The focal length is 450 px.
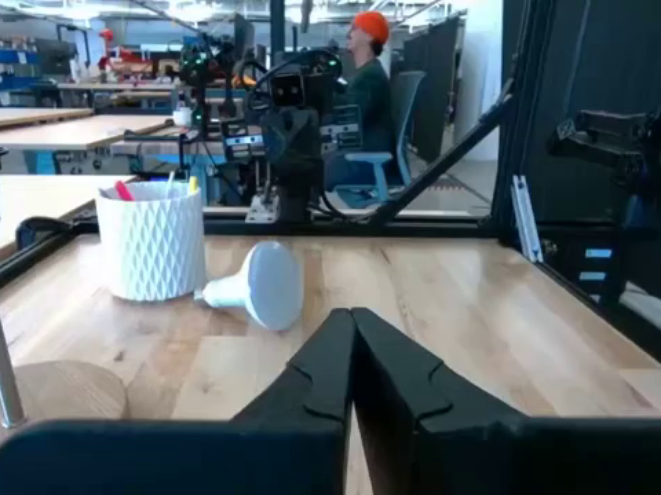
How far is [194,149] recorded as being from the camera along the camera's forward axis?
204.7 cm

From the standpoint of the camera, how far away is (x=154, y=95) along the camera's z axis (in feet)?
13.662

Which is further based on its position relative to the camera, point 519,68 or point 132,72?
point 132,72

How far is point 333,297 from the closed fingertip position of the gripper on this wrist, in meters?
0.435

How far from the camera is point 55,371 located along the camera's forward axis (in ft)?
1.087

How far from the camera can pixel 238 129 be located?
58.7 cm

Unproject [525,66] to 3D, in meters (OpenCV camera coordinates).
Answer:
(0.303, -0.283, 0.706)

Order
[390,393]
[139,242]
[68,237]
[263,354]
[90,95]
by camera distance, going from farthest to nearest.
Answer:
[90,95] > [68,237] > [139,242] > [263,354] > [390,393]

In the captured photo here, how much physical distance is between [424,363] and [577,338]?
1.545 ft

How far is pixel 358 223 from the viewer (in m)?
0.761

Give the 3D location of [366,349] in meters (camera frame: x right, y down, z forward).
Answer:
(0.007, 0.019, 0.084)

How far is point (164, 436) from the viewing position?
0.034 meters

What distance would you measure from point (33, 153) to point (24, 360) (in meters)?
2.051

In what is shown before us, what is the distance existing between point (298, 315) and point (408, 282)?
172 mm

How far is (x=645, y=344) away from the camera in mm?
467

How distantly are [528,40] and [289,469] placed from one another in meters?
0.800

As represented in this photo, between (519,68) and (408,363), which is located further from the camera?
(519,68)

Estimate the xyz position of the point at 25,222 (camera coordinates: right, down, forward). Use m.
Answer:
(-0.472, -0.039, 0.667)

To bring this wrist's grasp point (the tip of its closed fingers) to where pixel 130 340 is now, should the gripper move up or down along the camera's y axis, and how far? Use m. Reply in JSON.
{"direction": "down", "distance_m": 0.073}

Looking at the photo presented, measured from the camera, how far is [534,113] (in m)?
0.727

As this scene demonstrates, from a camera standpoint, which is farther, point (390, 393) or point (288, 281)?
point (288, 281)

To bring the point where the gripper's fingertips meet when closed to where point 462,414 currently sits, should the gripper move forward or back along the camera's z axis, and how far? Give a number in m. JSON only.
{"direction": "back", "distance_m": 0.051}

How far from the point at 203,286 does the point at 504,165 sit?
0.535 meters

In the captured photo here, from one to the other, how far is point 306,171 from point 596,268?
53.9cm

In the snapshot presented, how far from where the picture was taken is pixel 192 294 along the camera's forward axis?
532 mm

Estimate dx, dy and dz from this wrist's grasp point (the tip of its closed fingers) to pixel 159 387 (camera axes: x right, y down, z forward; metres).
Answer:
(-0.152, 0.099, 0.262)

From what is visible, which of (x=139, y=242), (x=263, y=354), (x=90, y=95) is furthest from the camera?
(x=90, y=95)
